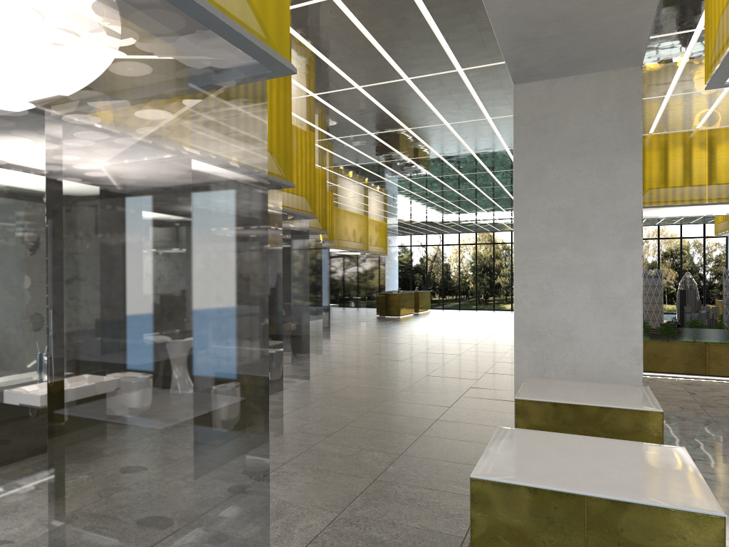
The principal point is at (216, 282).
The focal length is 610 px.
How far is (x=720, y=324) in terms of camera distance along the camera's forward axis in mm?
14963

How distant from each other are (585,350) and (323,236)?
15.1 metres

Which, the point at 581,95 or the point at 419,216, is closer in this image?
the point at 581,95

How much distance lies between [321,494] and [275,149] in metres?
4.88

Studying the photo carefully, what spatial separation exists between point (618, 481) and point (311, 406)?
7850 millimetres

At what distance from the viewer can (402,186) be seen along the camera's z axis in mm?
23046

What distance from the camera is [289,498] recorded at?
6.72m

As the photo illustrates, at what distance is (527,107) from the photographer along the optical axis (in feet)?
30.0

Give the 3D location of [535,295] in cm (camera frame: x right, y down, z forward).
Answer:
(478, 20, 910)

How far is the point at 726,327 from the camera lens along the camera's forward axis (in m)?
15.1

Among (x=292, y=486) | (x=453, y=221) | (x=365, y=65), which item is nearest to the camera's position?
(x=292, y=486)

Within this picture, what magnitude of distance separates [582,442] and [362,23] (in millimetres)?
6023

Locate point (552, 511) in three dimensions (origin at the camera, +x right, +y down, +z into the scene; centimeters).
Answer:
(203, 139, 369)

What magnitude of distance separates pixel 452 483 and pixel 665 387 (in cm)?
957

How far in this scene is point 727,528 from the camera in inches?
231

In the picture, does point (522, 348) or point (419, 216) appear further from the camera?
point (419, 216)

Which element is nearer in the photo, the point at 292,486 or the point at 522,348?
the point at 292,486

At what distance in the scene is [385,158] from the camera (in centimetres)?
1758

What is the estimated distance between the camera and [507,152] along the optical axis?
55.7 feet

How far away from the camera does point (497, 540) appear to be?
3.84 m

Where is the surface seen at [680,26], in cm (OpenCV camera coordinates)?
(642, -354, 841)

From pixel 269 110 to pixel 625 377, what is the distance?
247 inches

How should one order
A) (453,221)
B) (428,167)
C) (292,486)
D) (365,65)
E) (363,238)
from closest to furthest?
1. (292,486)
2. (365,65)
3. (428,167)
4. (363,238)
5. (453,221)
